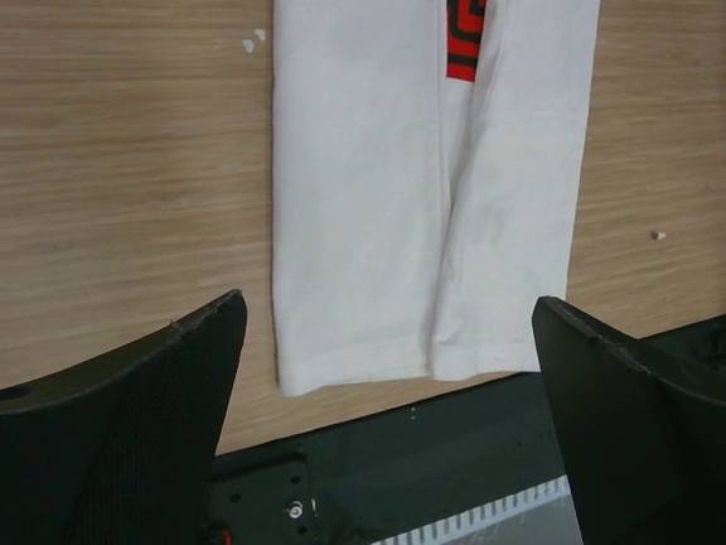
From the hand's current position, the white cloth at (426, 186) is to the right.
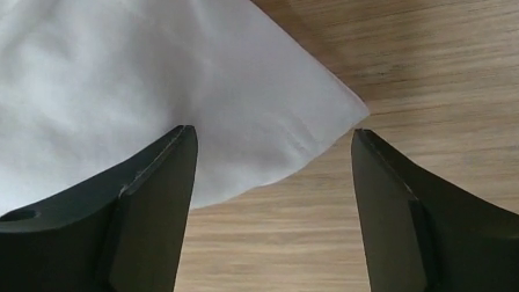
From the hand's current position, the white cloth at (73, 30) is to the left.
